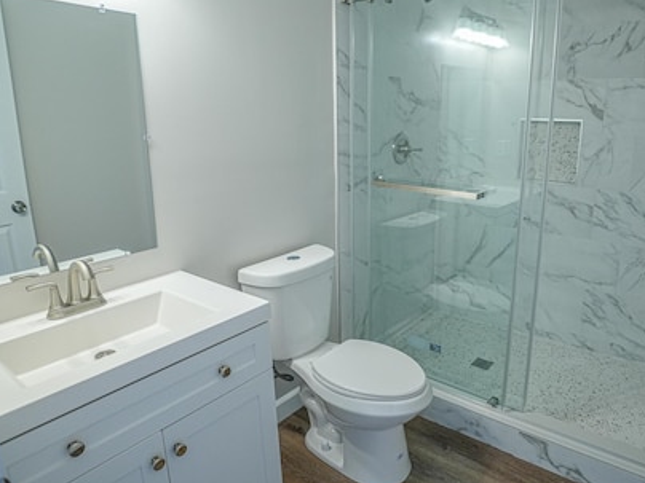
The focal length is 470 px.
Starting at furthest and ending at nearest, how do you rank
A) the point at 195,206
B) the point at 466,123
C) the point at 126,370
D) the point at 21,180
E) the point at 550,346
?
the point at 550,346 → the point at 466,123 → the point at 195,206 → the point at 21,180 → the point at 126,370

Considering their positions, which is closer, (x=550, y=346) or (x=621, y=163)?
(x=621, y=163)

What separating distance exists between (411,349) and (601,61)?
1.84 metres

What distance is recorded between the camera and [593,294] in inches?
101

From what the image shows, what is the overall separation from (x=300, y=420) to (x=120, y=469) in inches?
49.0

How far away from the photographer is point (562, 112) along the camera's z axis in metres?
2.42

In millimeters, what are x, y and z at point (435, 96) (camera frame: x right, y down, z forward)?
(596, -763, 2355)

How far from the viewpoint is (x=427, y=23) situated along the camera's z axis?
2.22 meters

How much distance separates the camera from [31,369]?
4.75 feet

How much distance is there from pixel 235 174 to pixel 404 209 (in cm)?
96

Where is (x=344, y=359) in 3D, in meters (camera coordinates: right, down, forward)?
(0.10, 0.49, 1.98)

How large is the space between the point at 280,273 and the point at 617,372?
198 centimetres

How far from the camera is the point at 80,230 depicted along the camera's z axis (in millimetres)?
1602

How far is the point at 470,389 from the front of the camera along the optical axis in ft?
7.35

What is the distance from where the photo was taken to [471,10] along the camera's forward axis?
2041 millimetres

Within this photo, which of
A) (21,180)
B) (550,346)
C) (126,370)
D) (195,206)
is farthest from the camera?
(550,346)

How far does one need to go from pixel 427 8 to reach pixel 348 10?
0.39 metres

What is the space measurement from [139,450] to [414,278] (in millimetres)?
1696

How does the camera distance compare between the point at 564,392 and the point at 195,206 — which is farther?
the point at 564,392

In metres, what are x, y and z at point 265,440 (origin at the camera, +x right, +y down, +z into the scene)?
(-0.18, 0.67, 1.62)

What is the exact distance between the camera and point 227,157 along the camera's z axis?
76.1 inches

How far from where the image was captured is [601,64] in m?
2.24

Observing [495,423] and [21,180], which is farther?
[495,423]
